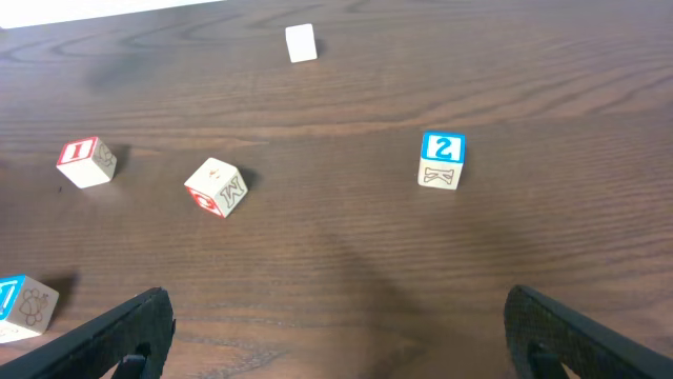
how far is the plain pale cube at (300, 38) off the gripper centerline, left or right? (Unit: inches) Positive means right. -1.6
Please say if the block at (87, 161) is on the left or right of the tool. left
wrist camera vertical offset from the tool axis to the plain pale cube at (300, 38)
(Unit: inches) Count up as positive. 2.6
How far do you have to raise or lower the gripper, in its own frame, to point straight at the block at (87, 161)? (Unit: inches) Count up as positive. -1.1
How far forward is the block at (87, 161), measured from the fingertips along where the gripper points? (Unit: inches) 7.8
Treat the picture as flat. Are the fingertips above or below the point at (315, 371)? above
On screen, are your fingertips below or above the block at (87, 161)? below
